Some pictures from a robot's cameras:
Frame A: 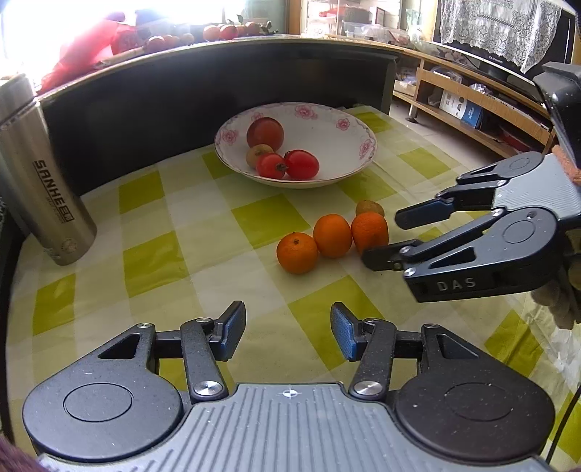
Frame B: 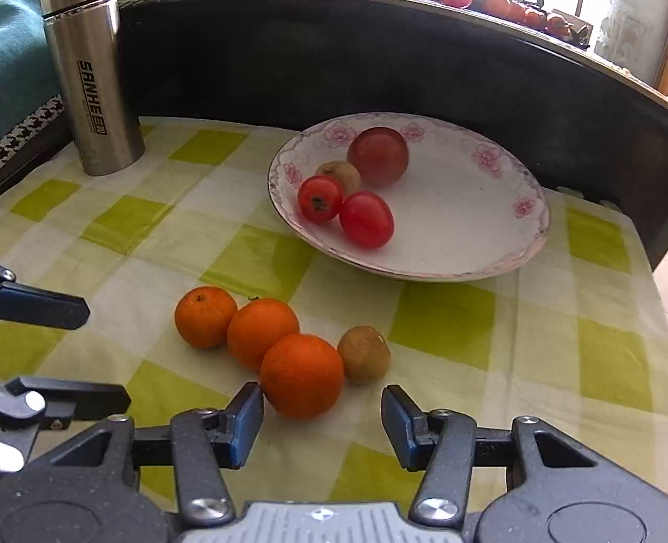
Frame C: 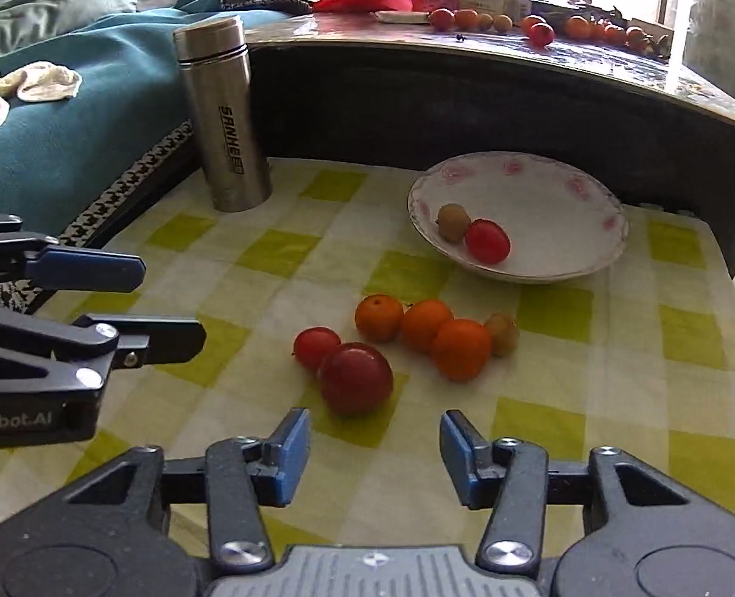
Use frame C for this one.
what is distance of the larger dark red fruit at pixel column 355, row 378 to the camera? 24.0 centimetres.
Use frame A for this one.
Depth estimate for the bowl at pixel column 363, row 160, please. 27.2 centimetres.
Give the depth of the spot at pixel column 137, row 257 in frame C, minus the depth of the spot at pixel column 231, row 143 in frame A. -11.9 centimetres.
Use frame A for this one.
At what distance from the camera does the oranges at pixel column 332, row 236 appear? 20.5 centimetres.
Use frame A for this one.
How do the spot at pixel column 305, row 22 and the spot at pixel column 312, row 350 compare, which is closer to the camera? The spot at pixel column 312, row 350.
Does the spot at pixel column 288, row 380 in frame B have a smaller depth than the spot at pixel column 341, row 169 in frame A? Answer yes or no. Yes.
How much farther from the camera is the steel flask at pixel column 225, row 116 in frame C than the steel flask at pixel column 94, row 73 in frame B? 12.7 centimetres.
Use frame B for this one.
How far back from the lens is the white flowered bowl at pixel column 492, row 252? 22.4 centimetres.
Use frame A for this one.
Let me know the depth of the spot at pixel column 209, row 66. 25.6 centimetres.
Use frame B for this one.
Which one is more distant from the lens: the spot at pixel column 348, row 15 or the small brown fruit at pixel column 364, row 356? The spot at pixel column 348, row 15.
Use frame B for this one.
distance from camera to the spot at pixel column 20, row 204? 27.0 centimetres.
